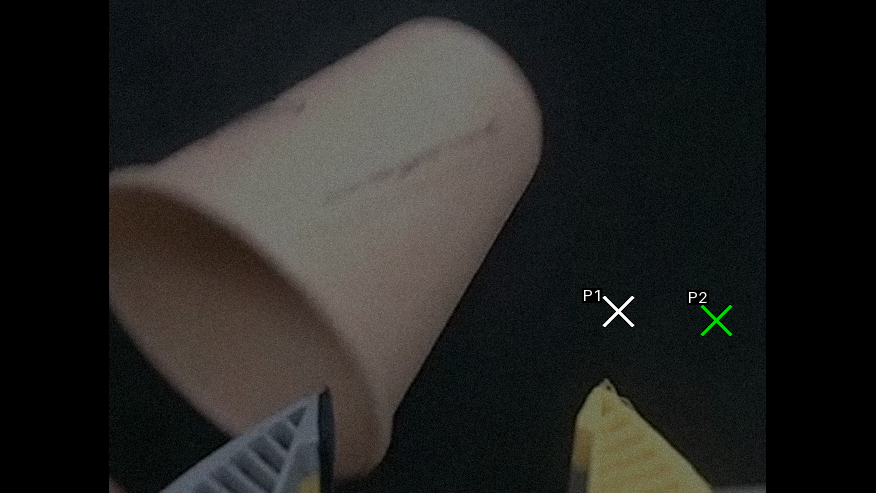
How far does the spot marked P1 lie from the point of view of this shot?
238 millimetres
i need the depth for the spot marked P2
256 millimetres
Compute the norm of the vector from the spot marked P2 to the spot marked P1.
39 millimetres
